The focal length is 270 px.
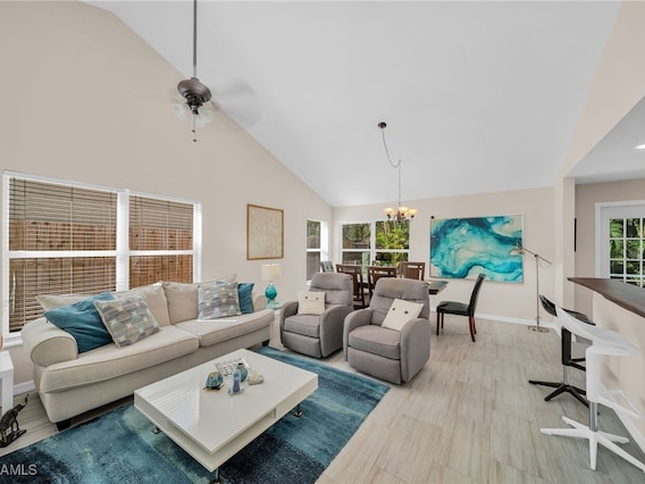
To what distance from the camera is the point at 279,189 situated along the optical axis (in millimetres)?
5138

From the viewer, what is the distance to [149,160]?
3314mm

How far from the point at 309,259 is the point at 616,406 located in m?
4.93

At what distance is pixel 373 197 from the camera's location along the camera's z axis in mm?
5781

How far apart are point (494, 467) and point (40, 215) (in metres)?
4.27

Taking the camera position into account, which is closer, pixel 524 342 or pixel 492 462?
pixel 492 462

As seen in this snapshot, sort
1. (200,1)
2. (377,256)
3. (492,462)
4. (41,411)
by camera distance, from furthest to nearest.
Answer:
(377,256) → (200,1) → (41,411) → (492,462)

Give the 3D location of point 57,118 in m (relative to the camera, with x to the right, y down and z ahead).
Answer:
(-2.60, -1.21, 2.64)

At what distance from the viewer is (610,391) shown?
1770 mm

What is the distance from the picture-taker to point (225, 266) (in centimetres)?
418

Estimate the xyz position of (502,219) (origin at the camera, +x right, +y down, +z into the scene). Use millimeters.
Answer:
(3154, -385, 4702)

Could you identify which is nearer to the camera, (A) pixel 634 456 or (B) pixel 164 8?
(A) pixel 634 456

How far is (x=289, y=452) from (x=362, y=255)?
487 centimetres

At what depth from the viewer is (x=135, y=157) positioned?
319 centimetres

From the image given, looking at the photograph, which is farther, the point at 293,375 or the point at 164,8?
the point at 164,8

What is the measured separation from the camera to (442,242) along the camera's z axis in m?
5.21

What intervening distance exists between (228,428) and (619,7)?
3988 mm

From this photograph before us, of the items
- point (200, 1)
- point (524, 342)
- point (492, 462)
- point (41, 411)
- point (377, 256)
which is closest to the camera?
point (492, 462)

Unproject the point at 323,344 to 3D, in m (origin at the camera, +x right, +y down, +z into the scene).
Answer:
(0.01, 1.17, 3.06)

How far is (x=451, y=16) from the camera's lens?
91.1 inches

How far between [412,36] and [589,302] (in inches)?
177

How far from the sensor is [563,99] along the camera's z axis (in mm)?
2851

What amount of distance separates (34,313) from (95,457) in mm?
1782
